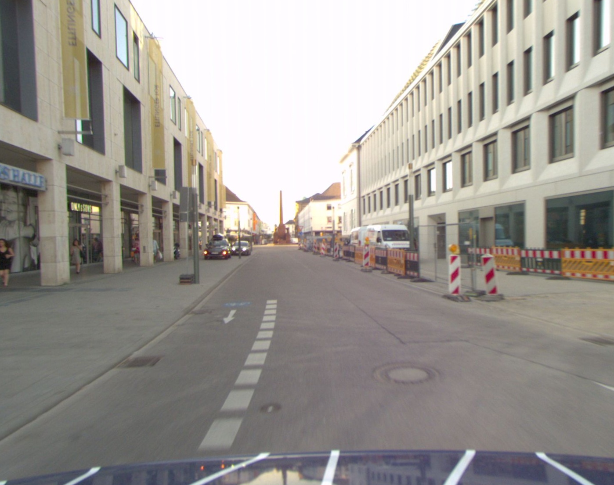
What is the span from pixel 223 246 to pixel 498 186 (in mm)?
21228

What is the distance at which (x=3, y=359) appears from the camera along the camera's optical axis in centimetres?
620

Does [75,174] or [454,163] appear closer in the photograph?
[75,174]

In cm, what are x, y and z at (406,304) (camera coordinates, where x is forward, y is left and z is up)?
(980, -253, -156)

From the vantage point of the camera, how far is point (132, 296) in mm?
12468

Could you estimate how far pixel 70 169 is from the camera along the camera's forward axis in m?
15.3

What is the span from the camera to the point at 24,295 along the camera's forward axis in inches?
492

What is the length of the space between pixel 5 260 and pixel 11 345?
8136 millimetres

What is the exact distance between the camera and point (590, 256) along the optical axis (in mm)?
12072

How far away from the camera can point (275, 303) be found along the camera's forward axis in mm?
10816

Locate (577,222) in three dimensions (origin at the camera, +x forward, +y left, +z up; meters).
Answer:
(36.44, -26.09, 1.93)

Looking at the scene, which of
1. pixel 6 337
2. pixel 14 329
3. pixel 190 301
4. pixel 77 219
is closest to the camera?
pixel 6 337

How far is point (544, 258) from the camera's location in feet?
45.7

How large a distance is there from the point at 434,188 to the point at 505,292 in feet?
55.4

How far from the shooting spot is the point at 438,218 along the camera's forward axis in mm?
26229

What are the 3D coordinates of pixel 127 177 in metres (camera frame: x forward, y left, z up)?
(20.60, 8.74, 3.19)

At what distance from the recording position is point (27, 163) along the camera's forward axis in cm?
1403

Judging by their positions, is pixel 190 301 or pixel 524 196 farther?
pixel 524 196

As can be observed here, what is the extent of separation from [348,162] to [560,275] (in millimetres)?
44003

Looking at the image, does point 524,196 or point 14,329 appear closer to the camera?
point 14,329

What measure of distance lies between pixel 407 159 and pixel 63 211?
978 inches

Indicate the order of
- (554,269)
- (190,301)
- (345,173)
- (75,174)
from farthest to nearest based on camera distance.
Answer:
(345,173), (75,174), (554,269), (190,301)

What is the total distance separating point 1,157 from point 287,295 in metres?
9.78
